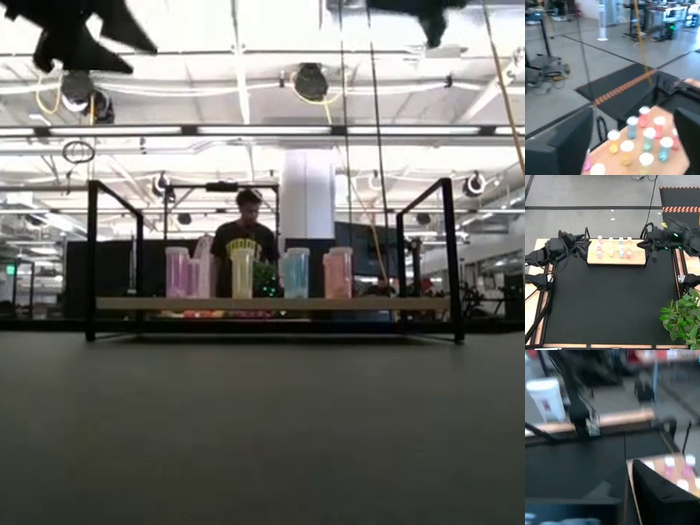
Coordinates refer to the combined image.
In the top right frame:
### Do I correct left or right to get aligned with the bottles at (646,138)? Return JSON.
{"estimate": "right"}

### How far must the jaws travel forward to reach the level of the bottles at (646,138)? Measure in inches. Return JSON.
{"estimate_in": 8.9}

